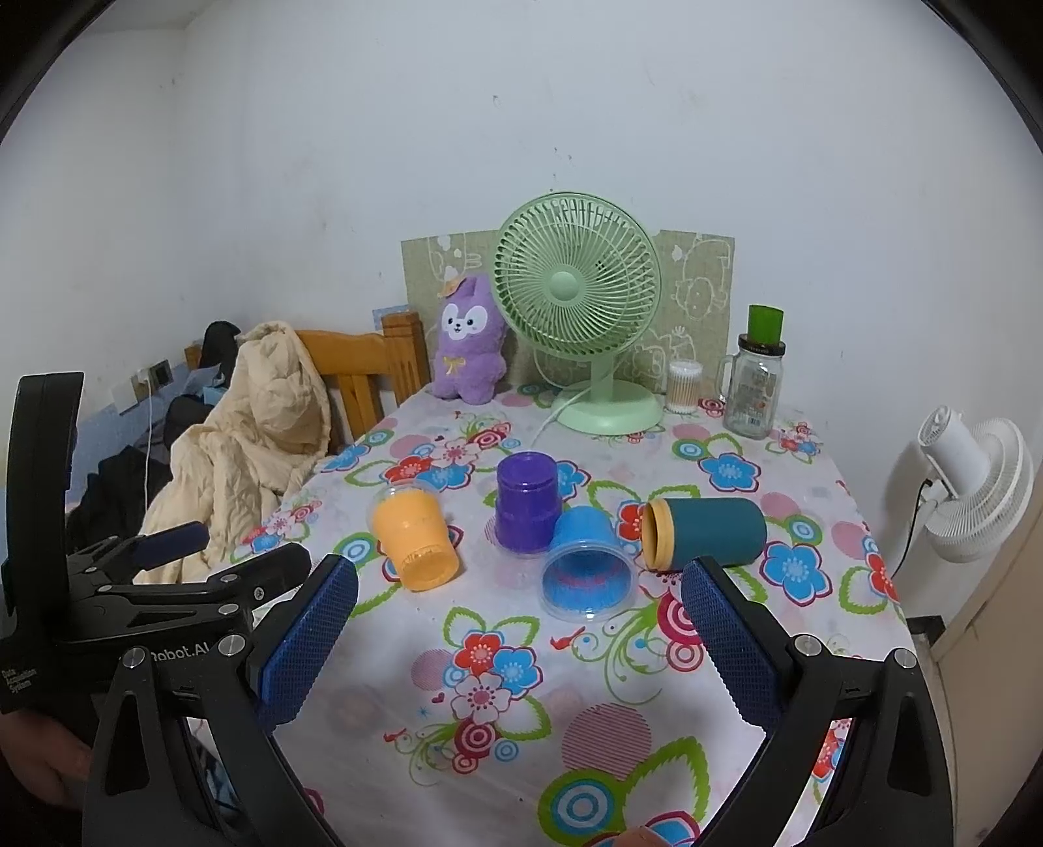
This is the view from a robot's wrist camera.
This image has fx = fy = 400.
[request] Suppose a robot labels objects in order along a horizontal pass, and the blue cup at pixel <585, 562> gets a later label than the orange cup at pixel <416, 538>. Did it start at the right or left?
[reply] Left.
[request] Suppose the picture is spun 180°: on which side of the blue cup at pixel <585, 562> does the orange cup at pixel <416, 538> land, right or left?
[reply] Right.
